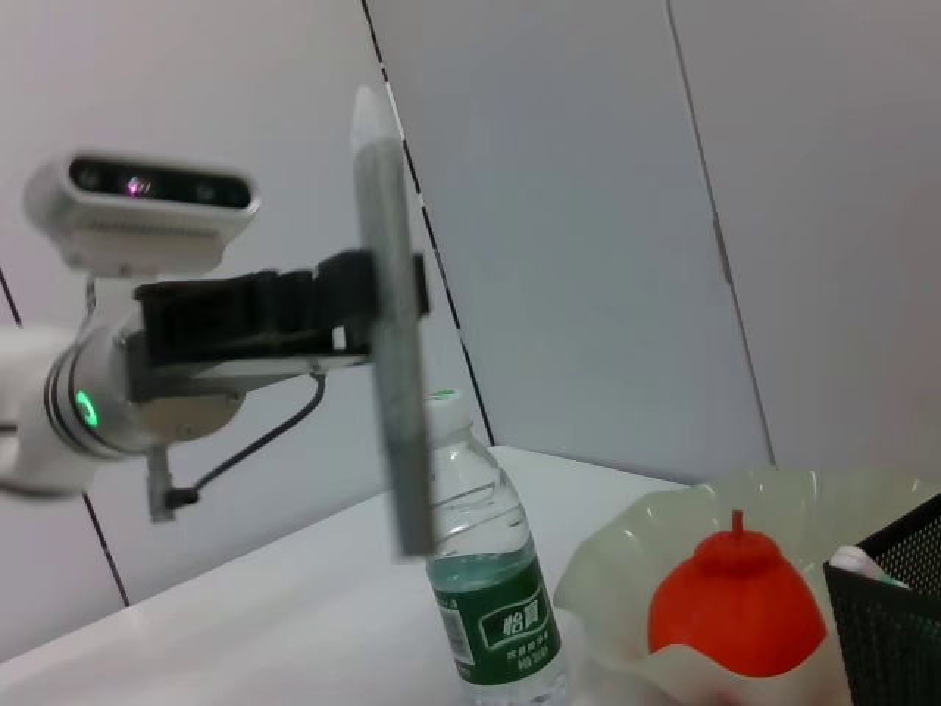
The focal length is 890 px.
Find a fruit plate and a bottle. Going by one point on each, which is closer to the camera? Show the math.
Fruit plate: pixel (815, 514), depth ≈ 53.7 cm
Bottle: pixel (485, 574), depth ≈ 45.6 cm
Comparison: 45.6 < 53.7
Answer: bottle
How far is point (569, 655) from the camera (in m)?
0.530
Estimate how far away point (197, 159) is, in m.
0.857
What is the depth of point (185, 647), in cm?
70.1
